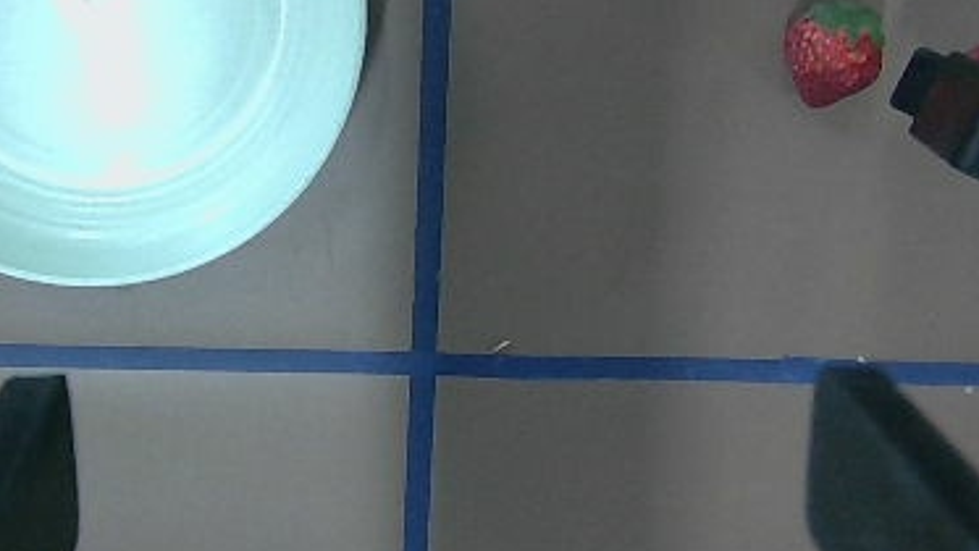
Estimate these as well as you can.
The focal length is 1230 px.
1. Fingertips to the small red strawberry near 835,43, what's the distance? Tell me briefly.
roughly 29.7cm
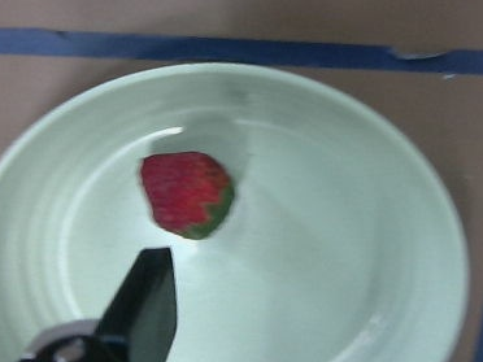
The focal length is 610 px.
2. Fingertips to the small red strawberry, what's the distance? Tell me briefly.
roughly 8.9cm
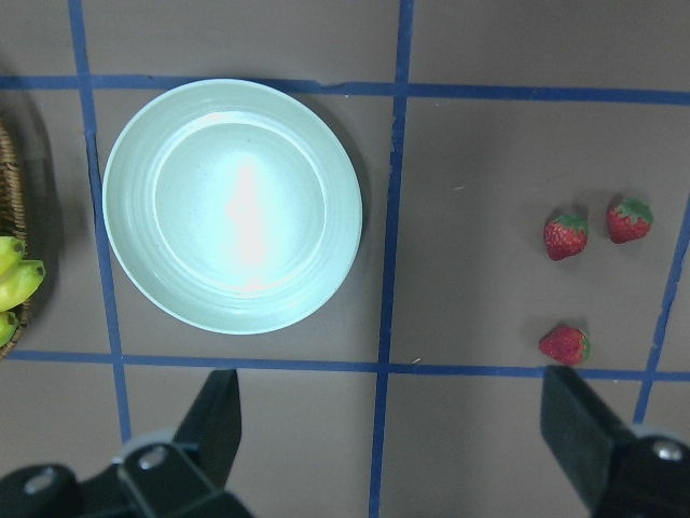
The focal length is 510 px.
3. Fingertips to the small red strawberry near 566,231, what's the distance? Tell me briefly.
roughly 27.8cm
